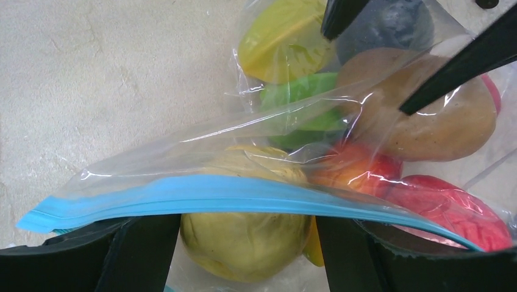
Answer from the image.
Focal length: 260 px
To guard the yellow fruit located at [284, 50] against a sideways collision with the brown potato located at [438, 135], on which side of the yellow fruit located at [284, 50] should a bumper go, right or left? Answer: right
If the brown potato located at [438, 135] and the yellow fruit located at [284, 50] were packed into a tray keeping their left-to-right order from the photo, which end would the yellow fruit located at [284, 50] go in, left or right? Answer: left
